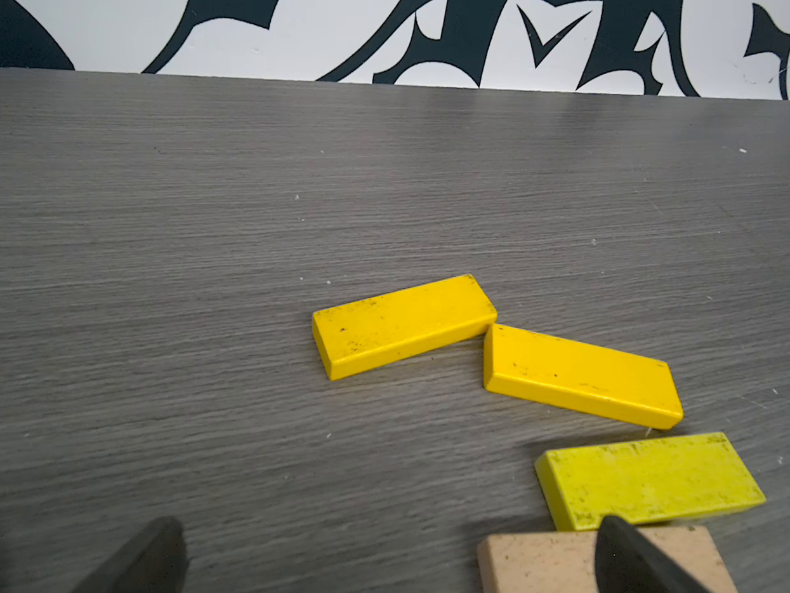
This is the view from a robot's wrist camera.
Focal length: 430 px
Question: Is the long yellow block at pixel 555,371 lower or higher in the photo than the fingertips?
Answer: Higher

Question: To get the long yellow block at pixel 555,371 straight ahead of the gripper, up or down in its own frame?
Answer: Down

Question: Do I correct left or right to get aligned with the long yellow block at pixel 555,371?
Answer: Right

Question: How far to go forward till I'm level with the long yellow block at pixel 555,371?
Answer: 4.1 inches

